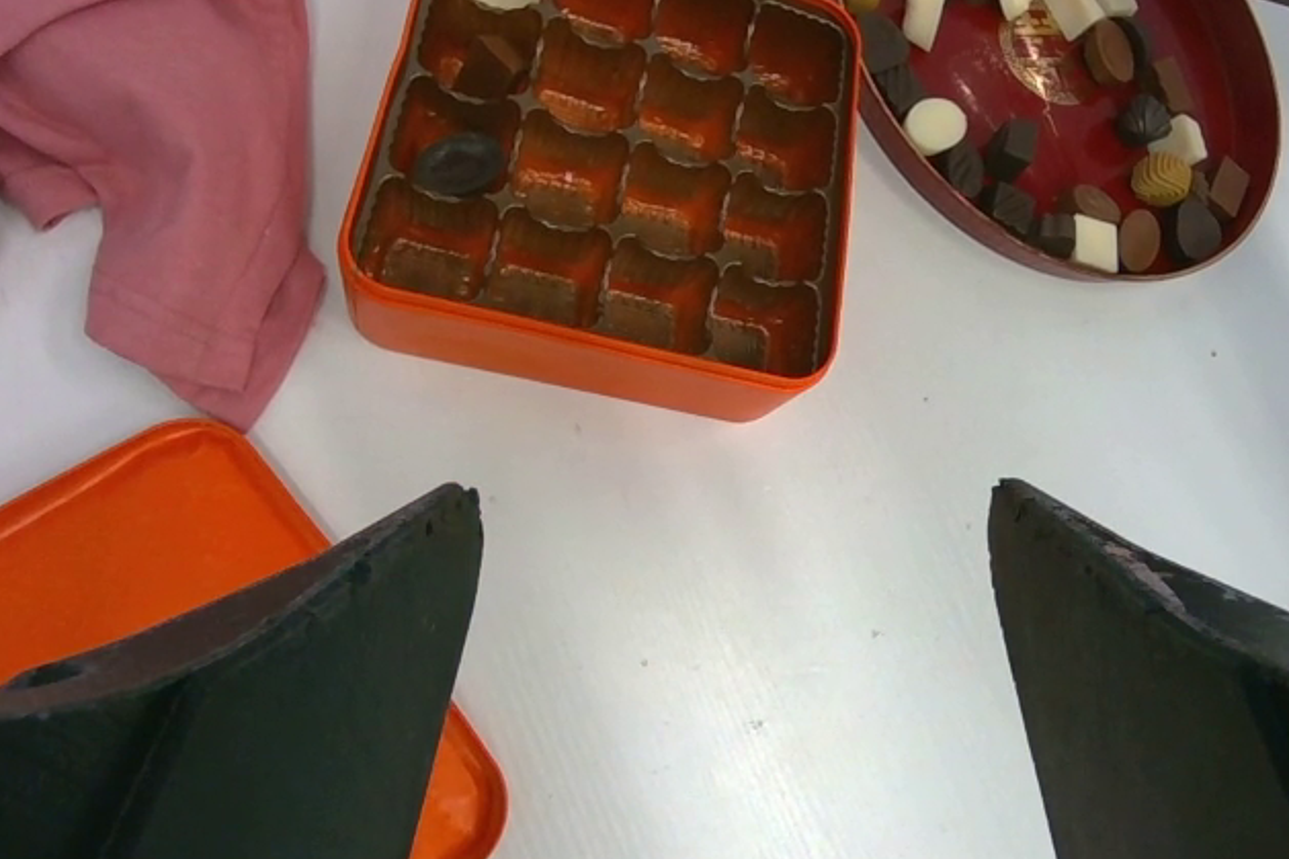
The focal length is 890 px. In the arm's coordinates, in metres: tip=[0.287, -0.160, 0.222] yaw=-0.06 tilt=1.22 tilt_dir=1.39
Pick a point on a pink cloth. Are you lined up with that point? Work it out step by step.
Pink cloth: at (87, 17)
Going straight down, the gripper lands at: (561, 594)
Gap right in the image ≈ -0.173 m
Gap up in the image ≈ 0.174 m
Image right, in the arm's axes = (cos(yaw), sin(yaw)) = (cos(-0.06), sin(-0.06)) = (0.998, -0.060)
Image up, in the arm's axes = (-sin(yaw), cos(yaw)) = (0.060, 0.998)
Move = gap right × image right + gap up × image up = -0.173 × (0.998, -0.060) + 0.174 × (0.060, 0.998) = (-0.162, 0.184) m
Goal = tip + move = (0.287, -0.160) + (-0.162, 0.184) = (0.125, 0.024) m
Distance to move = √((-0.162)² + 0.184²) = 0.245 m
Lined up (within 0.02 m)? 0.245 ≥ 0.02, so no
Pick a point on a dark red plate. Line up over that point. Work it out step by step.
Dark red plate: at (999, 64)
Going straight down, the gripper lands at: (561, 594)
Gap right in the image ≈ 0.222 m
Gap up in the image ≈ 0.291 m
Image right, in the arm's axes = (cos(yaw), sin(yaw)) = (cos(-0.06), sin(-0.06)) = (0.998, -0.060)
Image up, in the arm's axes = (-sin(yaw), cos(yaw)) = (0.060, 0.998)
Move = gap right × image right + gap up × image up = 0.222 × (0.998, -0.060) + 0.291 × (0.060, 0.998) = (0.239, 0.277) m
Goal = tip + move = (0.287, -0.160) + (0.239, 0.277) = (0.526, 0.117) m
Distance to move = √(0.239² + 0.277²) = 0.366 m
Lined up before moving (within 0.02 m)? 0.366 ≥ 0.02, so no
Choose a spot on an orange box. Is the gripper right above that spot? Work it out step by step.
Orange box: at (630, 277)
Going straight down, the gripper lands at: (561, 594)
Gap right in the image ≈ 0.016 m
Gap up in the image ≈ 0.122 m
Image right, in the arm's axes = (cos(yaw), sin(yaw)) = (cos(-0.06), sin(-0.06)) = (0.998, -0.060)
Image up, in the arm's axes = (-sin(yaw), cos(yaw)) = (0.060, 0.998)
Move = gap right × image right + gap up × image up = 0.016 × (0.998, -0.060) + 0.122 × (0.060, 0.998) = (0.023, 0.121) m
Goal = tip + move = (0.287, -0.160) + (0.023, 0.121) = (0.310, -0.039) m
Distance to move = √(0.023² + 0.121²) = 0.123 m
Lined up (within 0.02 m)? 0.123 ≥ 0.02, so no
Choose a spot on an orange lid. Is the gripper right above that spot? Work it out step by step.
Orange lid: at (171, 523)
Going straight down, the gripper lands at: (561, 594)
Gap right in the image ≈ -0.134 m
Gap up in the image ≈ 0.019 m
Image right, in the arm's axes = (cos(yaw), sin(yaw)) = (cos(-0.06), sin(-0.06)) = (0.998, -0.060)
Image up, in the arm's axes = (-sin(yaw), cos(yaw)) = (0.060, 0.998)
Move = gap right × image right + gap up × image up = -0.134 × (0.998, -0.060) + 0.019 × (0.060, 0.998) = (-0.133, 0.027) m
Goal = tip + move = (0.287, -0.160) + (-0.133, 0.027) = (0.154, -0.133) m
Distance to move = √((-0.133)² + 0.027²) = 0.136 m
Lined up (within 0.02 m)? 0.136 ≥ 0.02, so no
